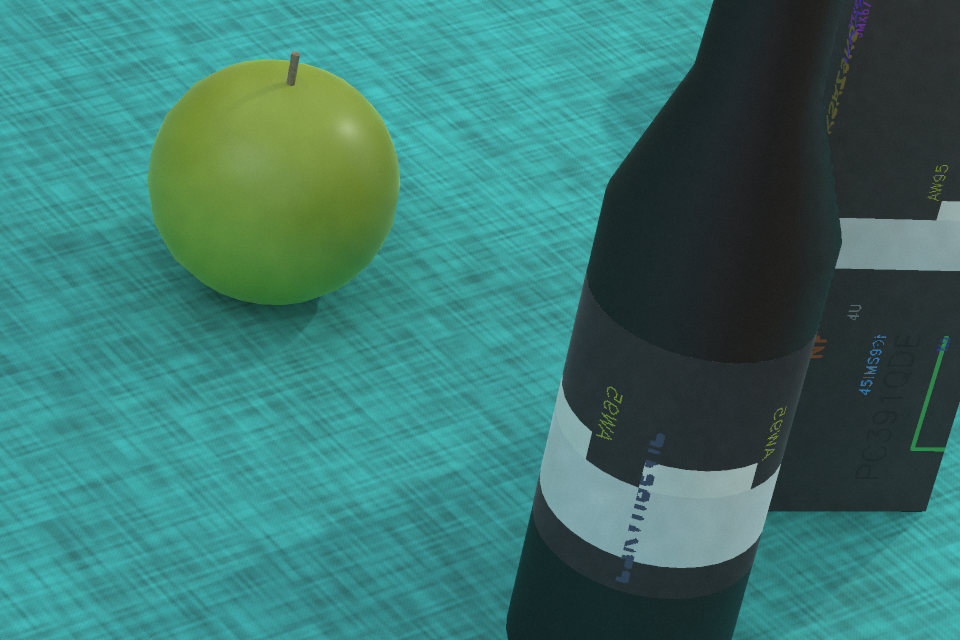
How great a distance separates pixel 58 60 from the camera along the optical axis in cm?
115.2

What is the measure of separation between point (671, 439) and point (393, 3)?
14.72 inches

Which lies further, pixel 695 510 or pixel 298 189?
pixel 298 189

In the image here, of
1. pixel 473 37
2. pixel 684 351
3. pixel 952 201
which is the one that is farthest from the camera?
pixel 473 37

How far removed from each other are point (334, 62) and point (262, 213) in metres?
0.175

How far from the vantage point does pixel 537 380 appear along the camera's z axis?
1.051 meters

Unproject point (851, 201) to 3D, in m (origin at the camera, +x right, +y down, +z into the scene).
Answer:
(0.100, -0.032, 0.957)

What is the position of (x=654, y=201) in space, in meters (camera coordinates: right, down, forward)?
(0.042, -0.029, 0.859)

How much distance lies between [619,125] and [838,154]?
0.786ft

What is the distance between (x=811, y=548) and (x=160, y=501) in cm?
18.5

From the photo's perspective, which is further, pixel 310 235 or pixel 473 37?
pixel 473 37

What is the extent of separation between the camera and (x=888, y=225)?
0.965m

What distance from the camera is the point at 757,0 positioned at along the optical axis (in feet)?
2.728

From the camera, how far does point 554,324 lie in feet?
3.534

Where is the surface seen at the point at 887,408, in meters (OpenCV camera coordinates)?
(0.115, 0.025, 1.004)

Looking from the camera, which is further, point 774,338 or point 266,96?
point 266,96

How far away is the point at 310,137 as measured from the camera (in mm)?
1020

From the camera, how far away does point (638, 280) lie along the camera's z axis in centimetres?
86.5

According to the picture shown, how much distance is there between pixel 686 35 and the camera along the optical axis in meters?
1.239

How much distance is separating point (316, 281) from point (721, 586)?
0.588 feet

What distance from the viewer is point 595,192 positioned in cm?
114.3

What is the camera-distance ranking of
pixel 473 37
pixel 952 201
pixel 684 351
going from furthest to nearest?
pixel 473 37, pixel 952 201, pixel 684 351

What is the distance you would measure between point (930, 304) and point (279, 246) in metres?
0.186
